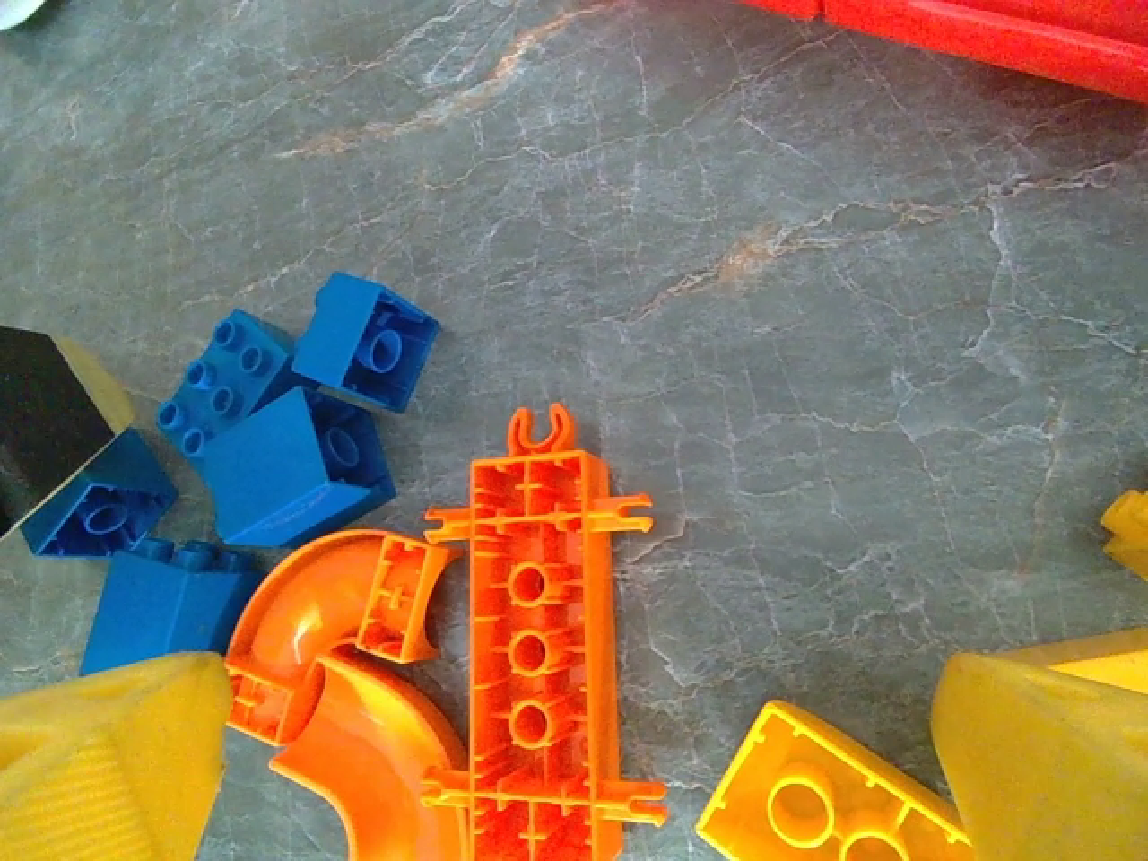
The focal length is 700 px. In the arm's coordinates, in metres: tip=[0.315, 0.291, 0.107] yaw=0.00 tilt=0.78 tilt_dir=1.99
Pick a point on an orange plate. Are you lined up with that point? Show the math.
Orange plate: pixel (539, 646)
Going straight down, the gripper lands at: (717, 648)
Offset right in the picture ≈ -0.041 m
Offset up in the picture ≈ 0.001 m
Picture right, in the arm's axes = (cos(yaw), sin(yaw)) = (cos(0.00), sin(0.00)) = (1.000, 0.000)
Picture up, in the arm's axes = (-sin(yaw), cos(yaw)) = (0.000, 1.000)
Move = offset right * picture right + offset up * picture up = -0.041 * (1.000, 0.000) + 0.001 * (0.000, 1.000) = (-0.041, 0.001) m
New position = tip + move = (0.315, 0.291) + (-0.041, 0.001) = (0.274, 0.292) m
Length of the move = sqrt((-0.041)^2 + 0.001^2) = 0.041 m
Lined up (within 0.02 m)? 0.041 >= 0.02, so no
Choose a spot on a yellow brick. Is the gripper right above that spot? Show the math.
Yellow brick: pixel (826, 799)
Going straight down, the gripper lands at: (717, 648)
Offset right in the picture ≈ 0.025 m
Offset up in the picture ≈ -0.027 m
Picture right, in the arm's axes = (cos(yaw), sin(yaw)) = (cos(0.00), sin(0.00)) = (1.000, 0.000)
Picture up, in the arm's axes = (-sin(yaw), cos(yaw)) = (0.000, 1.000)
Move = offset right * picture right + offset up * picture up = 0.025 * (1.000, 0.000) + (-0.027) * (0.000, 1.000) = (0.025, -0.027) m
New position = tip + move = (0.315, 0.291) + (0.025, -0.027) = (0.340, 0.264) m
Length of the move = sqrt(0.025^2 + (-0.027)^2) = 0.037 m
Lined up (within 0.02 m)? 0.037 >= 0.02, so no
